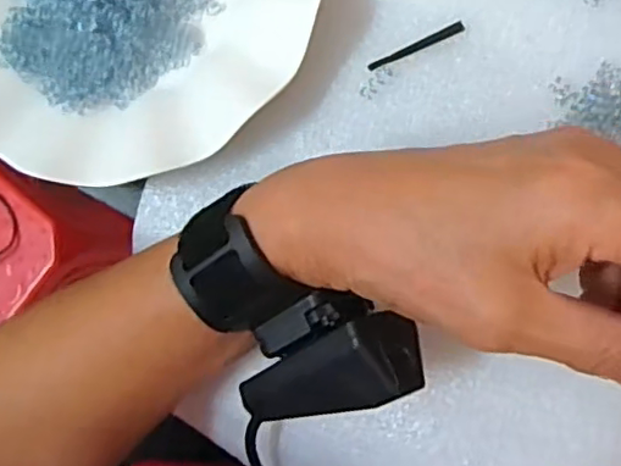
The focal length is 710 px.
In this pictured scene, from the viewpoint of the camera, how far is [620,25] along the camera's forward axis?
282 mm

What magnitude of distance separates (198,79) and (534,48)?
0.141 meters

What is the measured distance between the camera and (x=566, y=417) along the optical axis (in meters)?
0.283

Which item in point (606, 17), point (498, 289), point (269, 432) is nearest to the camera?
point (498, 289)

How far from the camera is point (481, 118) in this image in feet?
0.951

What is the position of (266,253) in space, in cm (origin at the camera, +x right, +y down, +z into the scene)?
(-1.4, 0.6, 23.4)

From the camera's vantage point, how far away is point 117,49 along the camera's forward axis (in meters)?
0.296

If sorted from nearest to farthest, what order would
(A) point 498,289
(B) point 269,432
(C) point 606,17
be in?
(A) point 498,289 → (C) point 606,17 → (B) point 269,432

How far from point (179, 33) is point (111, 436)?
172 mm

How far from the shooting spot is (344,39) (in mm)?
292

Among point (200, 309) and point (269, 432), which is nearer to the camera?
point (200, 309)

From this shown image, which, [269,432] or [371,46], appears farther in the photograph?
[269,432]

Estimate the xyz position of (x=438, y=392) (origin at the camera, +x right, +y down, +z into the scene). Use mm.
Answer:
(51, 63, 291)

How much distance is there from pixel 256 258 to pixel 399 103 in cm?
10.1

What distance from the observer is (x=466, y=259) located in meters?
0.204

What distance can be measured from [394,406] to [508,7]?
0.173 m

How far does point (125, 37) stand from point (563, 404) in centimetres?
23.2

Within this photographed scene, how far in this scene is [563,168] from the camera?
0.197 meters

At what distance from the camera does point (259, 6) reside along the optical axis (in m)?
0.293

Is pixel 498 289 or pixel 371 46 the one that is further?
pixel 371 46

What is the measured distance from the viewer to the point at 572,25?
28.4cm

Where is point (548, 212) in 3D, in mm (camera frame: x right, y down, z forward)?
(65, -6, 195)

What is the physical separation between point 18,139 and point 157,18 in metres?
0.078
